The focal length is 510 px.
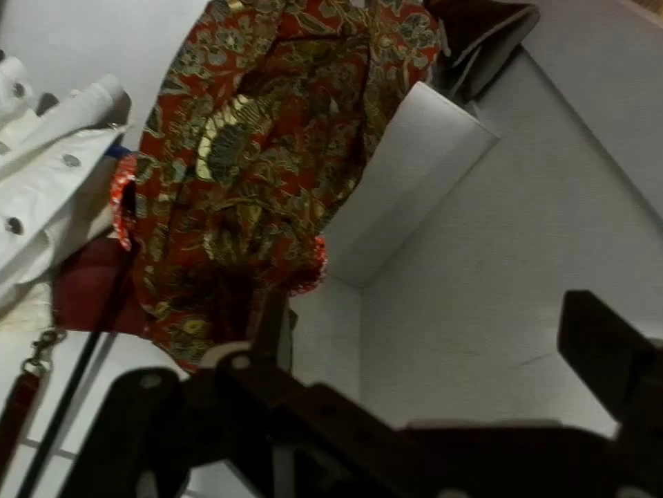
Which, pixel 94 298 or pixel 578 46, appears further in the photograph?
pixel 578 46

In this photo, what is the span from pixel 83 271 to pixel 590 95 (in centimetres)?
64.3

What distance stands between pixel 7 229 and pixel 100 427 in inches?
19.06

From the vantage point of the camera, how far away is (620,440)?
0.08 meters

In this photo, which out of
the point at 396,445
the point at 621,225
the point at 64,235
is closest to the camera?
the point at 396,445

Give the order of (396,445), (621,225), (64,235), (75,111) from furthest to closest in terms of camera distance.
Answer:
(75,111), (64,235), (621,225), (396,445)

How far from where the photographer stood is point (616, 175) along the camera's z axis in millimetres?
521

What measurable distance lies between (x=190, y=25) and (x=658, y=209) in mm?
630

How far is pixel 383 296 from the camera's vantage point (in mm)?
892

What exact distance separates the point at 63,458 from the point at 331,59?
0.59 meters

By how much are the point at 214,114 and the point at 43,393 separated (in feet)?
1.17

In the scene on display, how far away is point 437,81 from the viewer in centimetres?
85.2

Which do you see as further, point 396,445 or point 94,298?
point 94,298

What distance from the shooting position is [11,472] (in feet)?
1.54

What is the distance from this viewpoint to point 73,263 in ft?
2.00

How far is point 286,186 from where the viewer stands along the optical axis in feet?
1.90

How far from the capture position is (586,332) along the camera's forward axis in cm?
14.5

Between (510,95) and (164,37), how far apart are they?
1.749 ft

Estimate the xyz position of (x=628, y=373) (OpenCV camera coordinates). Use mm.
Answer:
(74, 31, 126)

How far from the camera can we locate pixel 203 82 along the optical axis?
0.60 meters

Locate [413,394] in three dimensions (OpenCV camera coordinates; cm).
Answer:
(10.8, 19.3, 67.1)

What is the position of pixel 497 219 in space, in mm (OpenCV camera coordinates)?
(222, -39, 680)
